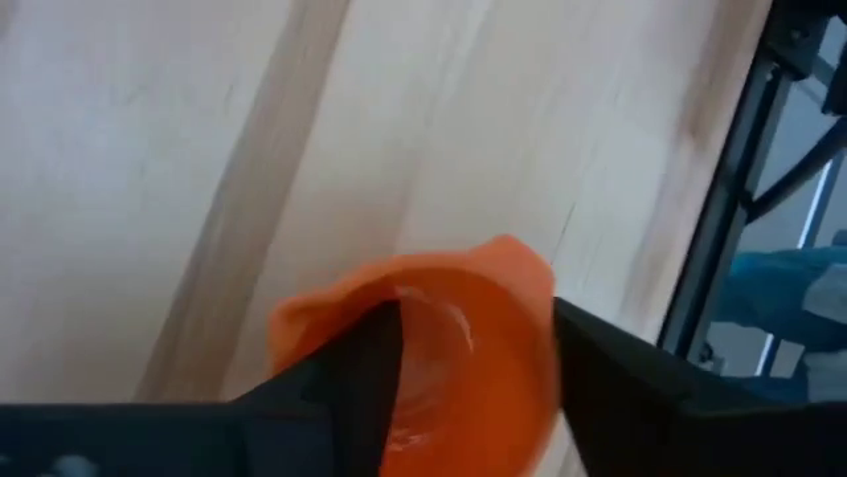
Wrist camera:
Where in the image do you see the orange cup, and how far from the camera (in centimeters)?
(462, 298), 9.8 cm
Locate the orange bowl and estimate the distance from the camera (centimeters).
(531, 312), 9.2 cm
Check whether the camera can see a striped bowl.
No.
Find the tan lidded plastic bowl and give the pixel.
The camera can't see the tan lidded plastic bowl from here.
